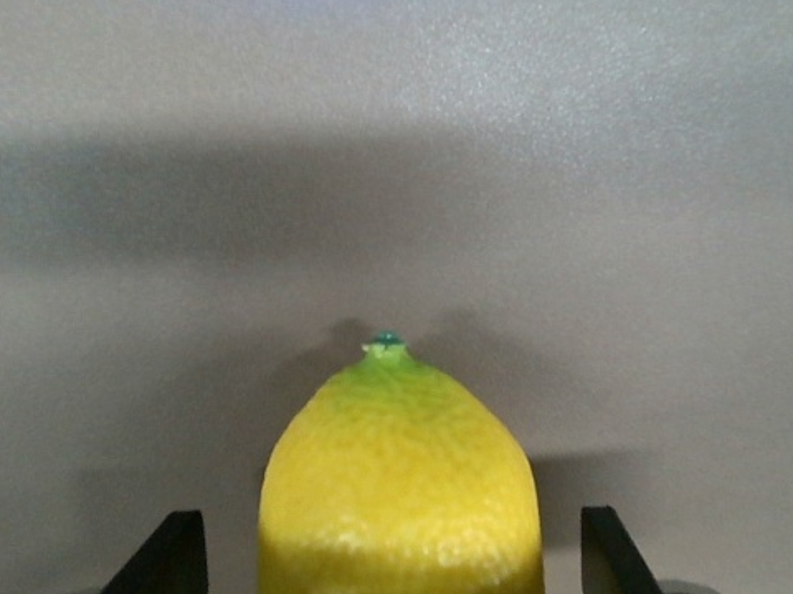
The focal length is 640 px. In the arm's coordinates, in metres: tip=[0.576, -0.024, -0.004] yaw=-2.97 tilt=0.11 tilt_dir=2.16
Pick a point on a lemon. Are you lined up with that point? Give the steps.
Lemon: at (402, 523)
Where the gripper would land: (394, 513)
Error right in the image ≈ 0.003 m
Error up in the image ≈ 0.032 m
Image right, in the arm's axes = (cos(yaw), sin(yaw)) = (cos(-2.97), sin(-2.97)) = (-0.985, -0.171)
Image up, in the arm's axes = (-sin(yaw), cos(yaw)) = (0.171, -0.985)
Move = error right * image right + error up * image up = 0.003 * (-0.985, -0.171) + 0.032 * (0.171, -0.985) = (0.003, -0.032) m
Target = tip + move = (0.576, -0.024) + (0.003, -0.032) = (0.579, -0.056) m
Distance to move = sqrt(0.003^2 + (-0.032)^2) = 0.032 m
Lined up (within 0.02 m)? 0.032 >= 0.02, so no
